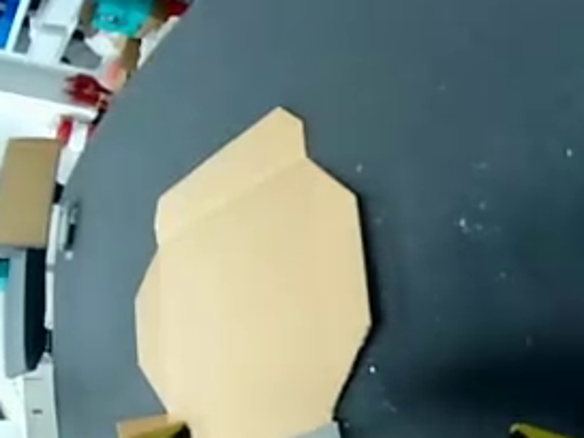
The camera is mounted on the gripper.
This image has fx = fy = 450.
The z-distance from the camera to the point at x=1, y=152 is 2922 millimetres.
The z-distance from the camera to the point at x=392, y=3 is 220 millimetres.
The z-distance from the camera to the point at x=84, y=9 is 2481 millimetres.
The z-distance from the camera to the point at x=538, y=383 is 133 millimetres.
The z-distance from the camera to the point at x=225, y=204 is 307 millimetres.
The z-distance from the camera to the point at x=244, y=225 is 283 millimetres.
